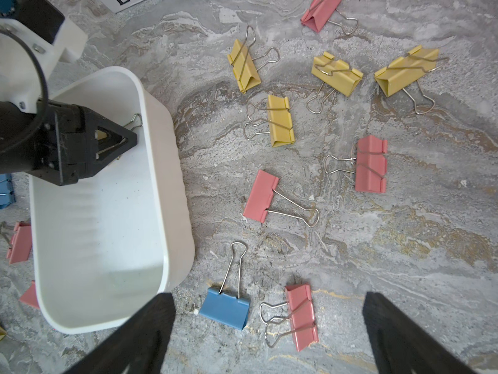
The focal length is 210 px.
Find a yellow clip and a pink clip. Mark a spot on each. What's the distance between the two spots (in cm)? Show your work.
Yellow clip: pixel (333, 70), depth ≈ 20.6 cm
Pink clip: pixel (28, 298), depth ≈ 28.4 cm
Gap in the image plane ≈ 46.5 cm
Depth gap = 28.4 − 20.6 = 7.8 cm
Total distance = √(gap in the image plane² + depth gap²) = √(46.5² + 7.8²) = 47.1 cm
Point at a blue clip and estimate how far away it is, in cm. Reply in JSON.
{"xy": [225, 308], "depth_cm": 22.7}
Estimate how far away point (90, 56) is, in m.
0.327
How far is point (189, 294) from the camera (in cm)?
25.1
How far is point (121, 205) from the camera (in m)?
0.280
